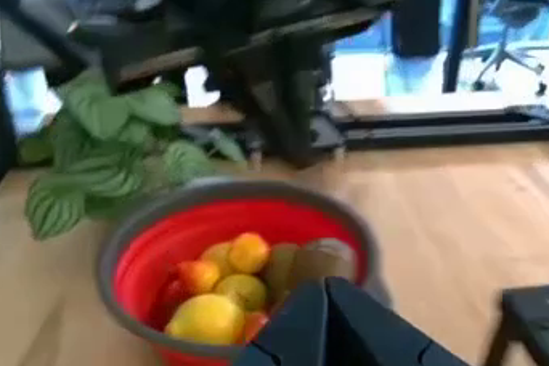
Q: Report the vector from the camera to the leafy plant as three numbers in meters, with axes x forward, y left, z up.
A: (0.486, 0.148, 0.045)
